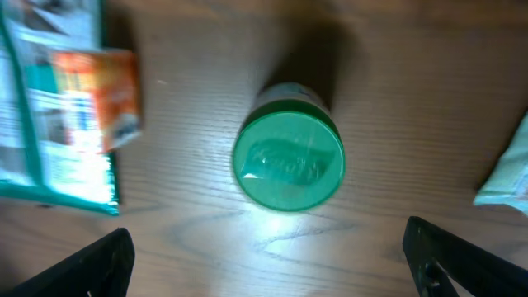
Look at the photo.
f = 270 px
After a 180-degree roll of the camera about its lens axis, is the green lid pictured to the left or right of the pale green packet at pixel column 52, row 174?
left
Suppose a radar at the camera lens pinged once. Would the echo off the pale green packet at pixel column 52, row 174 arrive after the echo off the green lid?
yes
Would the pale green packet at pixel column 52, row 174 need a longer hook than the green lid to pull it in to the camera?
yes
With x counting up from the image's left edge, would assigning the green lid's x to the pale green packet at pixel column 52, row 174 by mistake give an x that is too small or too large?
too large
